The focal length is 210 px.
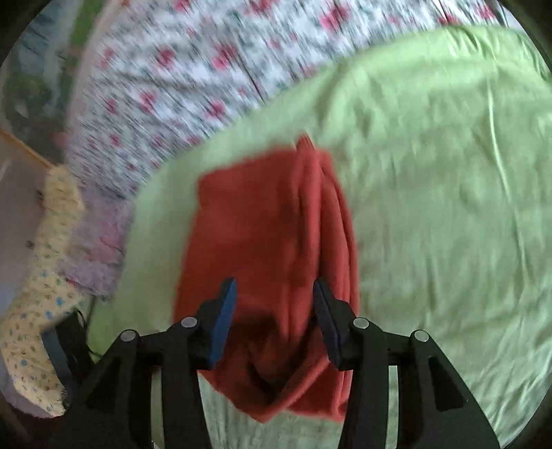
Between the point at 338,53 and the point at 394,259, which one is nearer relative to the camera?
the point at 394,259

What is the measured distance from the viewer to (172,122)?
35.2cm

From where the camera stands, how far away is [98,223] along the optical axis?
548mm

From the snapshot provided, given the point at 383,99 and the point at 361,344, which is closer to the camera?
the point at 361,344

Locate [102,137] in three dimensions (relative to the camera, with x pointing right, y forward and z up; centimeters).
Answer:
(-43.1, 36.3, 22.2)

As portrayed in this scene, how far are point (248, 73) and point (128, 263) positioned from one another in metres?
0.61

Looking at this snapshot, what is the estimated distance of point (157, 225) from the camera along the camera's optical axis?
0.46 m

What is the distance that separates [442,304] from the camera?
0.11m

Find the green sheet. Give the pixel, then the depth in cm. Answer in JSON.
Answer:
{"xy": [431, 190], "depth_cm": 14.4}

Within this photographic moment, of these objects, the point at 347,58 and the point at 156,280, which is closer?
the point at 347,58

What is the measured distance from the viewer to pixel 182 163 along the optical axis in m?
0.43

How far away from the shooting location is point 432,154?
15.3 centimetres

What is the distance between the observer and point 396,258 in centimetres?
14.9

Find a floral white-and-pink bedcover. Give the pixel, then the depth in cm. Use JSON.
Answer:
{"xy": [193, 79], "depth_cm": 26.9}

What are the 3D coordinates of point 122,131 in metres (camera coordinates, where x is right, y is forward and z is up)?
(-0.350, 0.358, 0.218)

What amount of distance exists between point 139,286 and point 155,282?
101 mm

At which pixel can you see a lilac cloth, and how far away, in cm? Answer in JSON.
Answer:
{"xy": [100, 242], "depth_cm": 53.7}

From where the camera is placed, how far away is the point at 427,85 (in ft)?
0.52

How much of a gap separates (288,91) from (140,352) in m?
0.35

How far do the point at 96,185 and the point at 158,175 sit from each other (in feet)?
1.16

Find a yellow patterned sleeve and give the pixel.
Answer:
[45,294]
